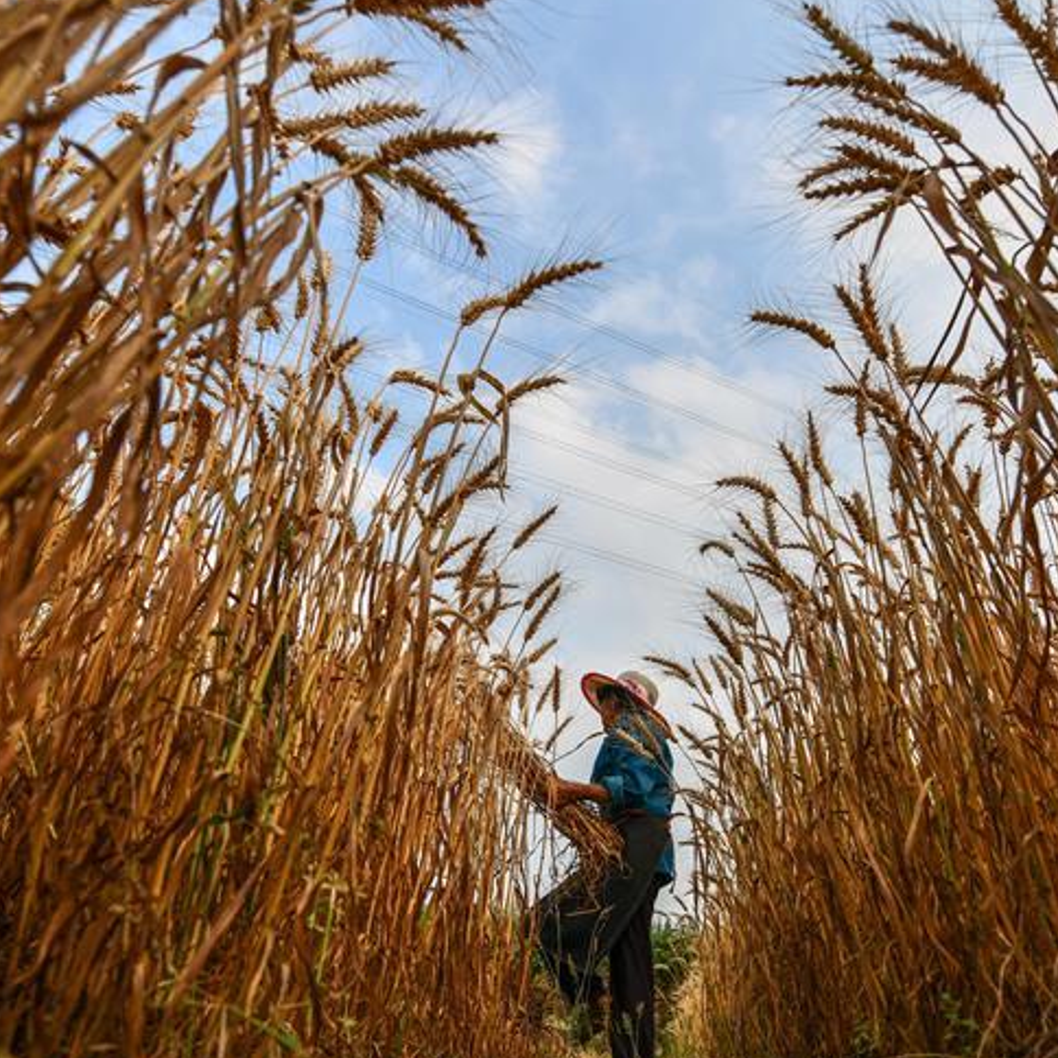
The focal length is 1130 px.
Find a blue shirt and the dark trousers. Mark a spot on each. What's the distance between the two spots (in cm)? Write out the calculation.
Blue shirt: pixel (639, 774), depth ≈ 433.3 cm
Dark trousers: pixel (615, 938), depth ≈ 396.0 cm
Gap across the image ≈ 53.6 cm
Depth gap = 433.3 − 396.0 = 37.3 cm
Total distance = √(gap across the image² + depth gap²) = √(53.6² + 37.3²) = 65.3 cm
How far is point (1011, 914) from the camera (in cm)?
212.5
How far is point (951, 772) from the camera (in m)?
2.278
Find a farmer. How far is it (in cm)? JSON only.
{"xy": [628, 884], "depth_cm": 404.9}
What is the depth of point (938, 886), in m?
2.261
